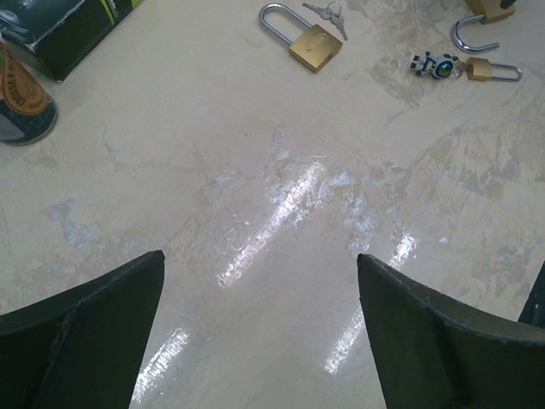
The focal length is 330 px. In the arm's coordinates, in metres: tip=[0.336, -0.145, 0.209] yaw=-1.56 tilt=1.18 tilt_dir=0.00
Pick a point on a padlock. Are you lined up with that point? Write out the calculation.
Padlock: pixel (479, 67)
Going straight down, the gripper lands at: (258, 296)
Offset right in the image ~ 0.285 m
Offset up in the image ~ 0.293 m
Image right, in the arm's axes = (cos(yaw), sin(yaw)) = (cos(-1.56), sin(-1.56)) = (0.011, -1.000)
Image up, in the arm's axes = (-sin(yaw), cos(yaw)) = (1.000, 0.011)
Move = offset right * image right + offset up * image up = 0.285 * (0.011, -1.000) + 0.293 * (1.000, 0.011) = (0.296, -0.282) m
Goal = tip + move = (0.336, -0.145) + (0.296, -0.282) = (0.632, -0.427) m
Distance to move = sqrt(0.296**2 + (-0.282)**2) = 0.409 m
Lined up (within 0.02 m)? 0.409 >= 0.02, so no
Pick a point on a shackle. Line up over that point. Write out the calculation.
Shackle: pixel (271, 29)
Going straight down, the gripper lands at: (258, 296)
Offset right in the image ~ 0.009 m
Offset up in the image ~ 0.336 m
Image right, in the arm's axes = (cos(yaw), sin(yaw)) = (cos(-1.56), sin(-1.56)) = (0.011, -1.000)
Image up, in the arm's axes = (-sin(yaw), cos(yaw)) = (1.000, 0.011)
Move = offset right * image right + offset up * image up = 0.009 * (0.011, -1.000) + 0.336 * (1.000, 0.011) = (0.336, -0.005) m
Goal = tip + move = (0.336, -0.145) + (0.336, -0.005) = (0.672, -0.150) m
Distance to move = sqrt(0.336**2 + (-0.005)**2) = 0.336 m
Already lined up (within 0.02 m)? 0.336 >= 0.02, so no
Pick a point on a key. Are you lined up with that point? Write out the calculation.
Key: pixel (322, 13)
Going straight down, the gripper lands at: (258, 296)
Offset right in the image ~ 0.079 m
Offset up in the image ~ 0.375 m
Image right, in the arm's axes = (cos(yaw), sin(yaw)) = (cos(-1.56), sin(-1.56)) = (0.011, -1.000)
Image up, in the arm's axes = (-sin(yaw), cos(yaw)) = (1.000, 0.011)
Move = offset right * image right + offset up * image up = 0.079 * (0.011, -1.000) + 0.375 * (1.000, 0.011) = (0.376, -0.075) m
Goal = tip + move = (0.336, -0.145) + (0.376, -0.075) = (0.712, -0.220) m
Distance to move = sqrt(0.376**2 + (-0.075)**2) = 0.383 m
Lined up (within 0.02 m)? 0.383 >= 0.02, so no
